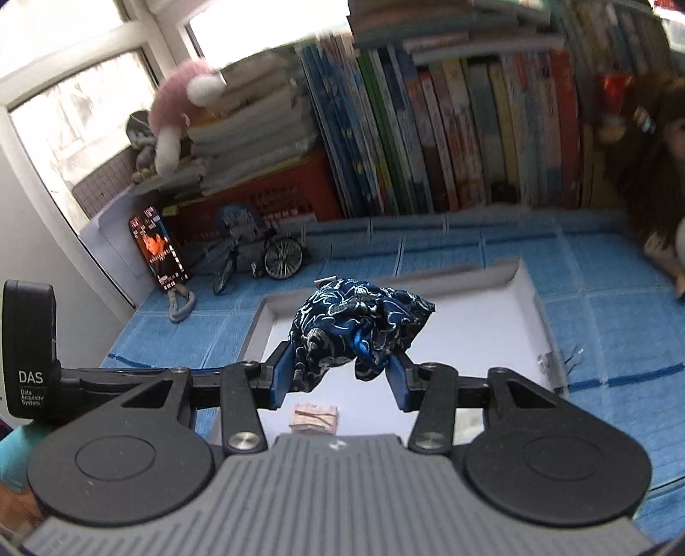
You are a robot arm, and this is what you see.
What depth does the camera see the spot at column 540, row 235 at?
35.2 centimetres

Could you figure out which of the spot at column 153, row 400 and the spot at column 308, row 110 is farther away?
the spot at column 308, row 110

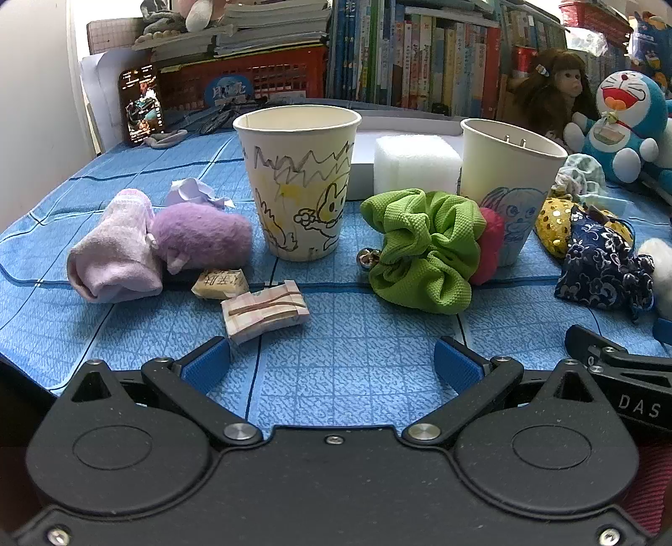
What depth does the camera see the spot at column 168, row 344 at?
15.2 centimetres

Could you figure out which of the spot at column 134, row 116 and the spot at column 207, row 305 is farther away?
the spot at column 134, row 116

